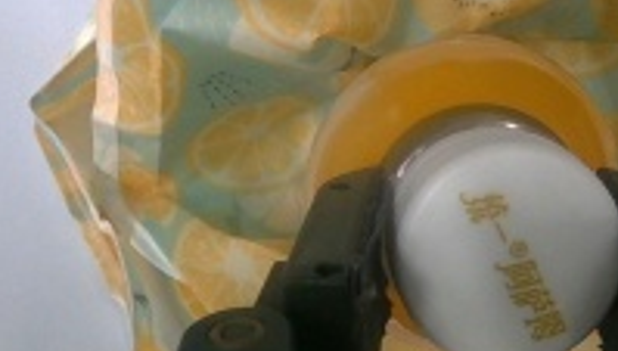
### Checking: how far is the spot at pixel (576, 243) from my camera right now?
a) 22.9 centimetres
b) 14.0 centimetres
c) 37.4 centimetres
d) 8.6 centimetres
d)

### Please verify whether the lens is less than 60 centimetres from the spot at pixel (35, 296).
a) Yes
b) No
a)

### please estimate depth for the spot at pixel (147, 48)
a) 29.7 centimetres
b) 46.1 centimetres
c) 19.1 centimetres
c)

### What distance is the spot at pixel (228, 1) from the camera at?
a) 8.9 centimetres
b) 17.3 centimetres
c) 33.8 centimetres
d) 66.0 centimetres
b)

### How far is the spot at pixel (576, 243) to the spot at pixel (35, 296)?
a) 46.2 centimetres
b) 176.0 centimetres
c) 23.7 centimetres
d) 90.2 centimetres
c)

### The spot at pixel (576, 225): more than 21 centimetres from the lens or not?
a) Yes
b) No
b)

